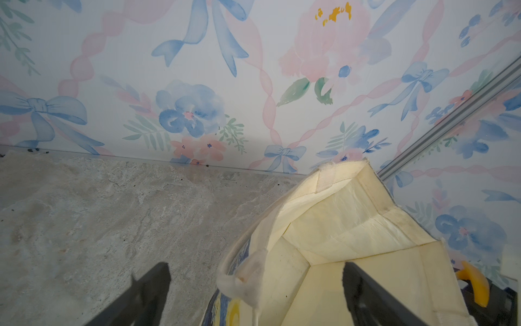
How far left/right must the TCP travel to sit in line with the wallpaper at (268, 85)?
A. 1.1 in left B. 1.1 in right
B
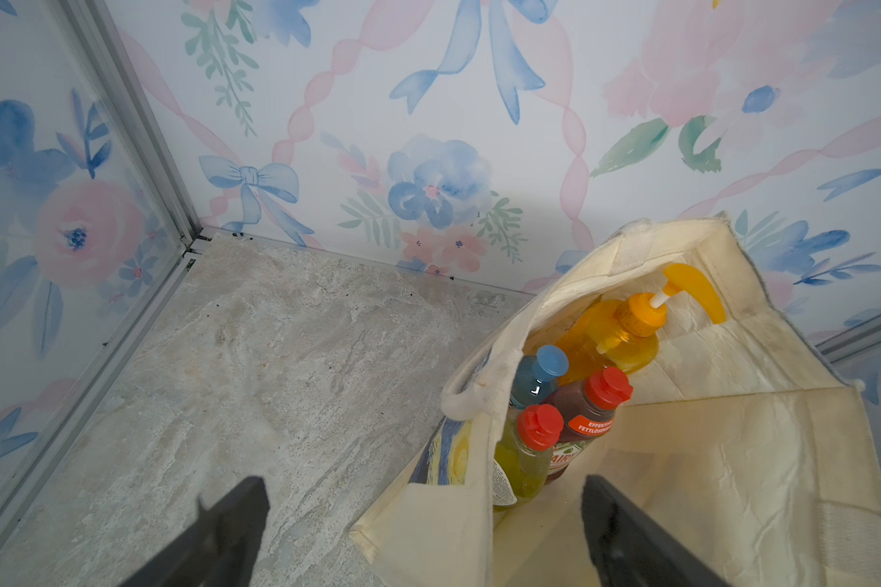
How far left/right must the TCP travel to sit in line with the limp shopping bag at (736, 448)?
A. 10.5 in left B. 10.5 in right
B
